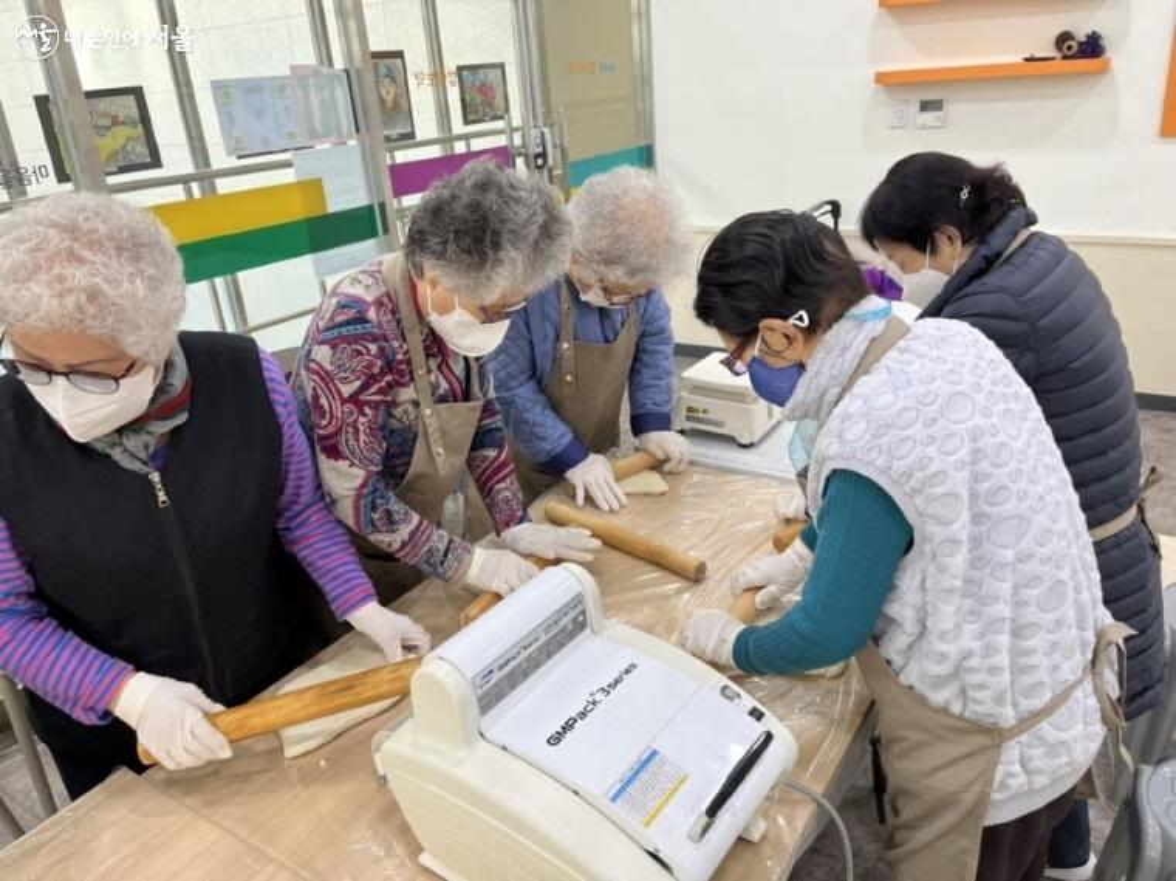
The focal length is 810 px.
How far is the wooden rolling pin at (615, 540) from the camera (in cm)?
155.2
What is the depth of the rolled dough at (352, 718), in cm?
118.5
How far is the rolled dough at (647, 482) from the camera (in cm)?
181.1
